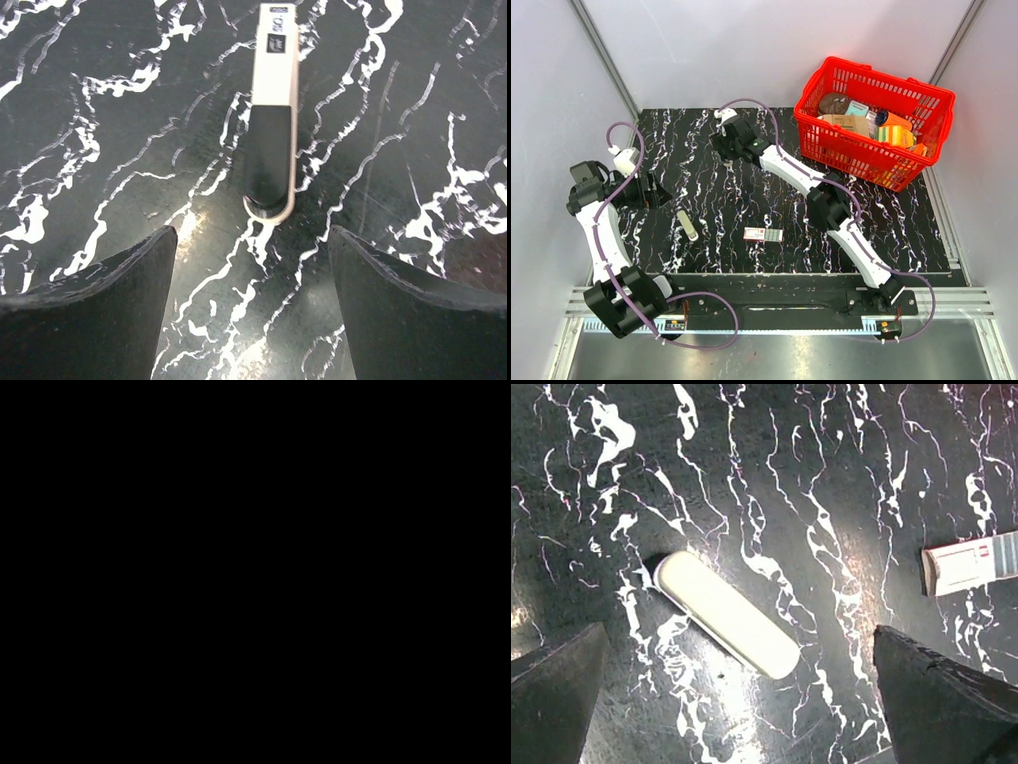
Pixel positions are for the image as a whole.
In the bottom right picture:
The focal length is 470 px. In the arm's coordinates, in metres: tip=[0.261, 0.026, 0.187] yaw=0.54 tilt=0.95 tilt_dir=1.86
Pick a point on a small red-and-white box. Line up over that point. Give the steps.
Small red-and-white box: pixel (982, 561)
Going straight down, the gripper lands at: (652, 614)
Gap right in the image ≈ 0.281 m
Gap up in the image ≈ 0.045 m
Image right, in the arm's axes = (cos(yaw), sin(yaw)) = (cos(0.54), sin(0.54)) = (0.858, 0.514)
Image up, in the arm's axes = (-sin(yaw), cos(yaw)) = (-0.514, 0.858)
Move = gap right × image right + gap up × image up = 0.281 × (0.858, 0.514) + 0.045 × (-0.514, 0.858) = (0.218, 0.183) m
Goal = tip + move = (0.261, 0.026) + (0.218, 0.183) = (0.479, 0.209) m
Length of the move = √(0.218² + 0.183²) = 0.285 m
Lined up already (within 0.02 m)? 0.285 ≥ 0.02, so no
